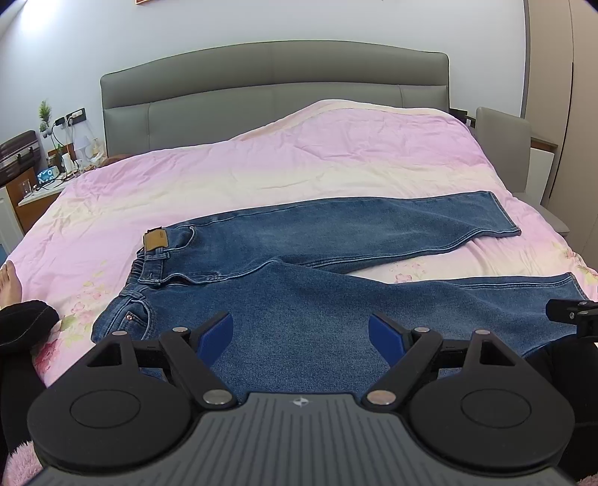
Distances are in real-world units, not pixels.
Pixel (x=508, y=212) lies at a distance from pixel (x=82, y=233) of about 121.9 cm.
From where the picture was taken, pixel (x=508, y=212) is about 65.3 cm away.
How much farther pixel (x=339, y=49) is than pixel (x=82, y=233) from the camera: 54.2 cm.
